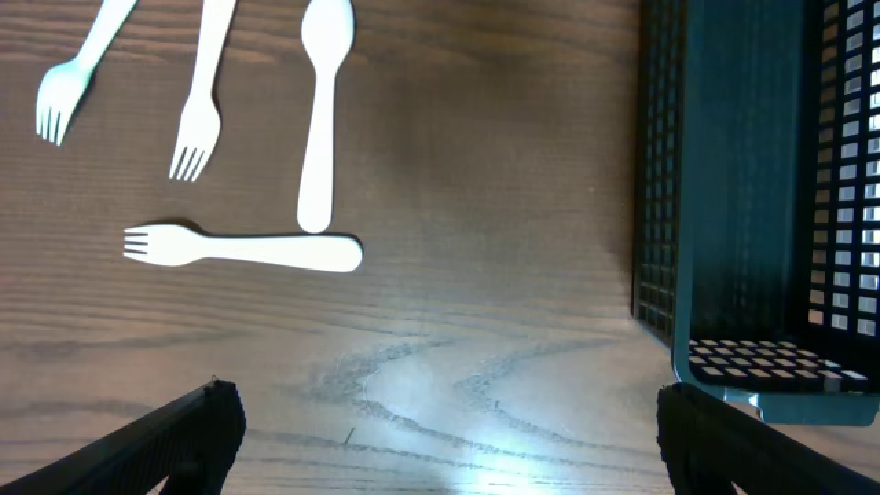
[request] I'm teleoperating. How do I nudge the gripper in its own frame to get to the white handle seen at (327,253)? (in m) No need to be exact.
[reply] Move the gripper 0.08m to the left, 0.06m down and 0.19m forward.
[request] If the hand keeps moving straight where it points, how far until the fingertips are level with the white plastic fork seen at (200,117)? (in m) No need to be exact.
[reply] The white plastic fork seen at (200,117): 0.23m.
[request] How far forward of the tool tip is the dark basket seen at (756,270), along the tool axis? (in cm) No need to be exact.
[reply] Close to 19cm.
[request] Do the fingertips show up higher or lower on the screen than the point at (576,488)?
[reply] The fingertips are higher in the image.
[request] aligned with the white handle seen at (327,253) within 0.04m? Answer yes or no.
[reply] No.
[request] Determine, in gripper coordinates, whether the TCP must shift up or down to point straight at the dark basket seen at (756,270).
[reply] For pointing at the dark basket seen at (756,270), the required vertical shift in gripper coordinates is down.
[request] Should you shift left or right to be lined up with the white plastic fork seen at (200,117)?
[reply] Left, as far as I can tell.
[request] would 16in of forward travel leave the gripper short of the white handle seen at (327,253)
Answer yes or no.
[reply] No.
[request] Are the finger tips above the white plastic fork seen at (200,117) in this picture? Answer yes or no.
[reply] No.
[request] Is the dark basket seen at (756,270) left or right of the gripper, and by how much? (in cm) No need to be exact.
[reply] 21cm to the right, more or less.
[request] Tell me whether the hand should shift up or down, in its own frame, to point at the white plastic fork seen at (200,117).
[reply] It's up in the gripper's frame.
